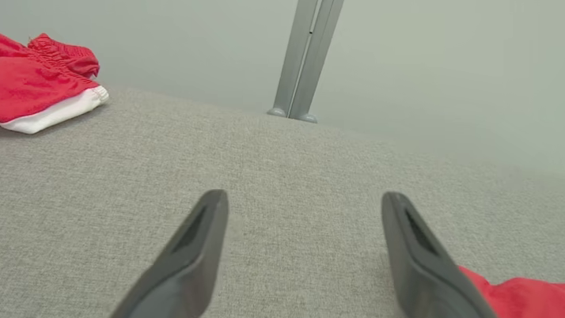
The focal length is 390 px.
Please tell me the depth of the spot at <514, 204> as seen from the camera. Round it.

It's roughly 40 cm from the lens.

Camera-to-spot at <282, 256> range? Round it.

The depth is 26 cm.

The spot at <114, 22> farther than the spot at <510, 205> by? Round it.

Looks like 29 cm.

